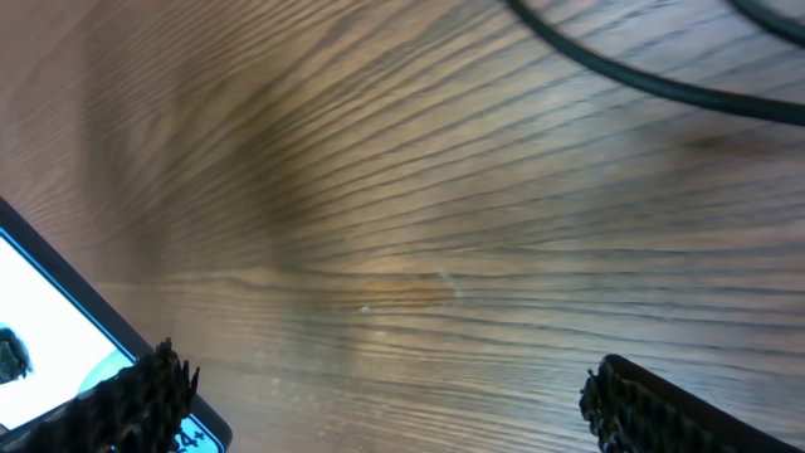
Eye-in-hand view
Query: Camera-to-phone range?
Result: 5in
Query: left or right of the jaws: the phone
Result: left
